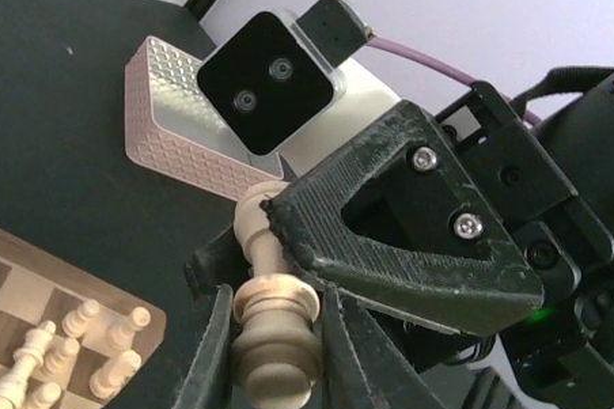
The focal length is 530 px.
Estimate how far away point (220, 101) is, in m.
0.198
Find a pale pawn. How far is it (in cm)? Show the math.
Location: (78, 319)
Opposite edges: (65, 333), (97, 301)
Apparent size = sqrt((97 - 65)^2 + (333 - 301)^2) = 45 px
Actual size: about 2.9 cm
Distance from the camera = focal length * actual size / apparent size = 530 * 2.9 / 45 = 34.2 cm
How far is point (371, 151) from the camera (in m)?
0.133
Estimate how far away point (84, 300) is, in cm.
35.7
